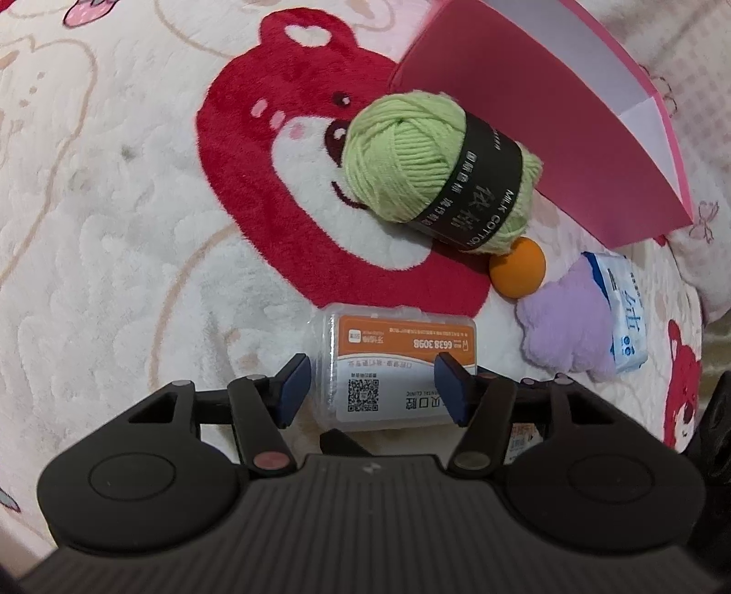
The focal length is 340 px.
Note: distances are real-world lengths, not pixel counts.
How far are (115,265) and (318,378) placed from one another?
10.9cm

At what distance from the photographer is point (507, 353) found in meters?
0.206

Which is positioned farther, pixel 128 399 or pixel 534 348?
pixel 534 348

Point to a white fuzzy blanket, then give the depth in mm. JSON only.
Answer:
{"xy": [114, 229], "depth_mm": 129}

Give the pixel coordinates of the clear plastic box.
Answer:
(398,366)

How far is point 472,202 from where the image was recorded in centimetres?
16.7

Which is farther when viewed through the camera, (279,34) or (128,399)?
(279,34)

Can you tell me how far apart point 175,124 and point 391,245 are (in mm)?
145

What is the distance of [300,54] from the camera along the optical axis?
0.202 m

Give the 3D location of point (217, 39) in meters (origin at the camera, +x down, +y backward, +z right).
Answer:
(-0.164, -0.166, -0.101)

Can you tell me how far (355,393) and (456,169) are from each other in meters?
0.114

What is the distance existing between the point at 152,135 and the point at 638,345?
412 mm

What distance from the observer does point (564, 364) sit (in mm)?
211

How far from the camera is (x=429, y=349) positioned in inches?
5.92

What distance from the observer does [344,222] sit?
191mm

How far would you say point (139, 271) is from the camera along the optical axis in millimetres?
134

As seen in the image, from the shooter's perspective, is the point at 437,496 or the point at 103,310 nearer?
the point at 437,496

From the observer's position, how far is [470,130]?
0.159 metres

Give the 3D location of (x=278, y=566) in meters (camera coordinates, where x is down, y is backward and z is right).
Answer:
(0.040, -0.035, -0.013)
